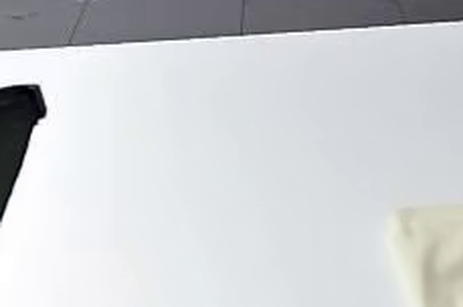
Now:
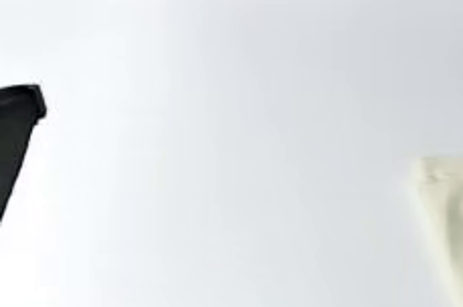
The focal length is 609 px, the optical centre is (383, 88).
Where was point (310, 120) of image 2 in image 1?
[277, 183]
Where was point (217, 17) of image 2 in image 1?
[174, 78]
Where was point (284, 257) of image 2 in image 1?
out of view
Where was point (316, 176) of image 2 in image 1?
[288, 244]
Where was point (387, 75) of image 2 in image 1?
[351, 128]
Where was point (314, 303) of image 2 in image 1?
out of view
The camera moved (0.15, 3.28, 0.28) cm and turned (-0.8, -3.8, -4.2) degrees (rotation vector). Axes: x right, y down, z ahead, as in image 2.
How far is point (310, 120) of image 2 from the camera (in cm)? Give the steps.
In image 1: (277, 183)
Lens distortion: small
With the camera's turn undone = (277, 183) rotated by (0.8, 3.8, 4.2) degrees = (312, 167)
Parallax in y = 167 - 120 = 47 px
Pixels from centre = 167 - 88 = 79 px
Depth = (focal length * move down - pixels from centre * move ahead) / parallax = (609 * 3.28 - 79 * 0.28) / 47 = (1997.52 - 22.12) / 47 = 1975.4 / 47 = 42.0 cm
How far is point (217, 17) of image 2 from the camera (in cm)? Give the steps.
In image 1: (174, 78)
Lens distortion: small
With the camera's turn undone = (174, 78) rotated by (0.8, 3.8, 4.2) degrees = (220, 56)
Parallax in y = 56 - 17 = 39 px
Pixels from centre = 56 - 88 = -32 px
Depth = (focal length * move down - pixels from centre * move ahead) / parallax = (609 * 3.28 - (-32) * 0.28) / 39 = (1997.52 - (-8.96)) / 39 = 2006.48 / 39 = 51.4 cm
